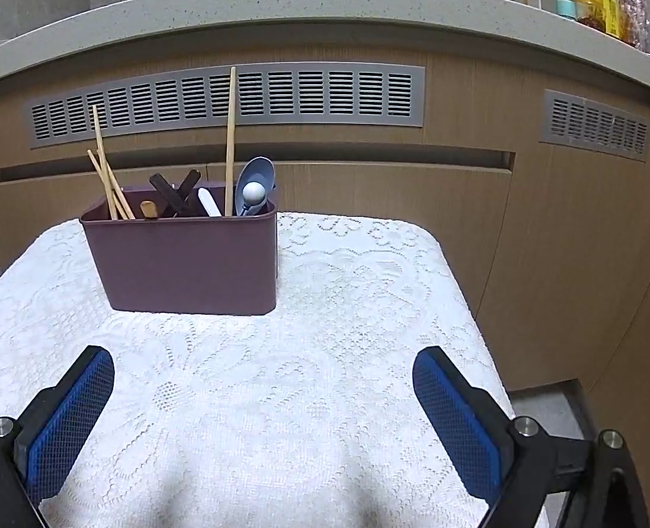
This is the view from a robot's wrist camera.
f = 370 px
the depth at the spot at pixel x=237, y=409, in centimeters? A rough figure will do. Roughly 25 centimeters.
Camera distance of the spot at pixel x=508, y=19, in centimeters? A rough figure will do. Roughly 34 centimeters.
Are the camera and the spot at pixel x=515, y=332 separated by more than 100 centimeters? Nope.
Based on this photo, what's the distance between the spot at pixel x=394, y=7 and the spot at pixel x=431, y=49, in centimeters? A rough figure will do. Roughly 8 centimeters.
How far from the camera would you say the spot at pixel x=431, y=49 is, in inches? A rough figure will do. Roughly 15 inches.
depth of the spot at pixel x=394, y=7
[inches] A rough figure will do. Roughly 13 inches.
